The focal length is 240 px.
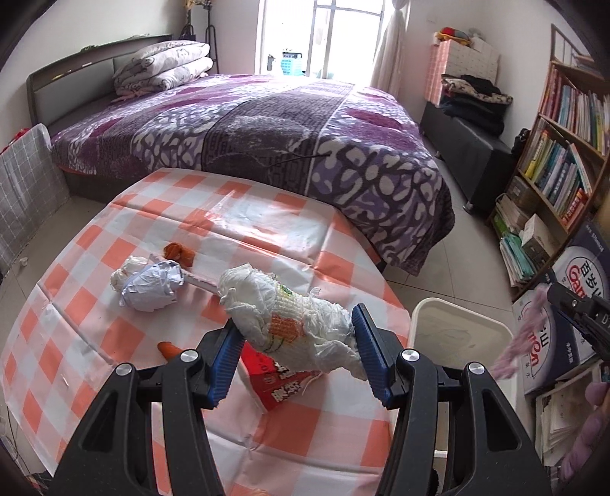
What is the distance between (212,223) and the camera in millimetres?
355

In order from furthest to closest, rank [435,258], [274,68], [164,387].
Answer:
[274,68], [435,258], [164,387]

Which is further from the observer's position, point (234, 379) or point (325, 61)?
point (325, 61)

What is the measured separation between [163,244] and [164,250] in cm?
2.7

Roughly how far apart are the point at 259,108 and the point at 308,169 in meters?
0.287

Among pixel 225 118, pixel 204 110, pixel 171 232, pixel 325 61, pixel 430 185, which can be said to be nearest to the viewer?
pixel 171 232

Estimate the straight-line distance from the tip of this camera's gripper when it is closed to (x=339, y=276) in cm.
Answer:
21.1

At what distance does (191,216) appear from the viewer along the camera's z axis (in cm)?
36.0

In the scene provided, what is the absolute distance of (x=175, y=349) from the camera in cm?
21.5

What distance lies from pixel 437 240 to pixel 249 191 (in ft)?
1.464

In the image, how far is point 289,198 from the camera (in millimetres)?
435

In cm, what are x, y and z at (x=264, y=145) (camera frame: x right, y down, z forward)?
(-7.6, -22.4, 45.2)

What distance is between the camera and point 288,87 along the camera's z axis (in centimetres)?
91.6

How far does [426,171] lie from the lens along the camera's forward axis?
1.367ft

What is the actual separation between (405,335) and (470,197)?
1049mm

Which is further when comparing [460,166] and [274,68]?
[274,68]

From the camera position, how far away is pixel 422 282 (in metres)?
0.666

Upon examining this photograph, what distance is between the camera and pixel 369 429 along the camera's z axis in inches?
7.32

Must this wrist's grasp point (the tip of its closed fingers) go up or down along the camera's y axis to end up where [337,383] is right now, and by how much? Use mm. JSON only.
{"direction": "down", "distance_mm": 106}

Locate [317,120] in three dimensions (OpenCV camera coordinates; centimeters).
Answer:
(4.4, -33.5, 52.8)

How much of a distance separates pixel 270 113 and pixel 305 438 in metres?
0.652

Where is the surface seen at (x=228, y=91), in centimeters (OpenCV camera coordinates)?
(-32.4, -72.3, 83.7)

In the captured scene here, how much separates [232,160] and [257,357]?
0.429 m

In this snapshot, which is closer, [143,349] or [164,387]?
[164,387]

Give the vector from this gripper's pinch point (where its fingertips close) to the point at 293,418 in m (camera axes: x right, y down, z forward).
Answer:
(-0.007, 0.133, 0.065)

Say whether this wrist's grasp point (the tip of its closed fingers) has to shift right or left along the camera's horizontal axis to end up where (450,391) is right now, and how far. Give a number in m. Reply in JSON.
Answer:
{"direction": "right", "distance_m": 0.052}

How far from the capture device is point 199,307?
0.270 meters
